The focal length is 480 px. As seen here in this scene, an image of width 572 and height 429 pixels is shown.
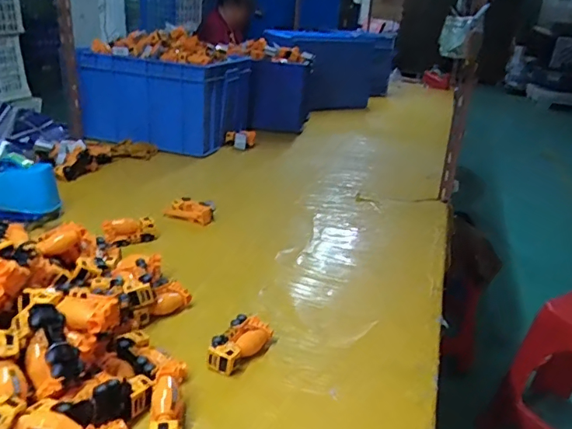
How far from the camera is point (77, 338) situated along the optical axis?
57.0cm

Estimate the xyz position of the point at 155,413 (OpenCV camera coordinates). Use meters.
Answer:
(-0.150, 0.228, 0.556)

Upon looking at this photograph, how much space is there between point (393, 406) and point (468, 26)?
89.3cm

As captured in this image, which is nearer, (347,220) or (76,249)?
(76,249)

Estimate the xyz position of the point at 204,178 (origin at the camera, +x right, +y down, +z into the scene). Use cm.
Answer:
(-24.2, -10.8, 143.9)

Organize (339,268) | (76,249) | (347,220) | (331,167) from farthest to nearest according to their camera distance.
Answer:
1. (331,167)
2. (347,220)
3. (339,268)
4. (76,249)

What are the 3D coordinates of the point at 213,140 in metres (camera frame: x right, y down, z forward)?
(-0.253, -0.258, 1.682)

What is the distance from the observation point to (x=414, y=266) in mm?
992

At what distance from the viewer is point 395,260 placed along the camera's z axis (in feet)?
3.30

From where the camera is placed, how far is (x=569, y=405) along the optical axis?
1.58m

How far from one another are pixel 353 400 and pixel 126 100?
1.32 meters

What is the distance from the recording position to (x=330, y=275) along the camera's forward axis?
37.51 inches

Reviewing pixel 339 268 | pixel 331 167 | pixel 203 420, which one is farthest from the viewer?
pixel 331 167

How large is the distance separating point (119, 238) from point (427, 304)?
62.1 centimetres

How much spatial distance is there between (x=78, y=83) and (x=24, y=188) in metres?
0.68

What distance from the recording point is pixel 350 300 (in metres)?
0.86

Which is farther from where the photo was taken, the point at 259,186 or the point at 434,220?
the point at 259,186

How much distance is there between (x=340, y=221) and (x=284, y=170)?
0.41 metres

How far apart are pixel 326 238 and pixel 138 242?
1.354 ft

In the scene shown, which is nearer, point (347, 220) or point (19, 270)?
point (19, 270)

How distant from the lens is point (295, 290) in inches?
35.38

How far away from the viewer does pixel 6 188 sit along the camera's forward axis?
1.07 meters

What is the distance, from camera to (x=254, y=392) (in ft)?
2.10
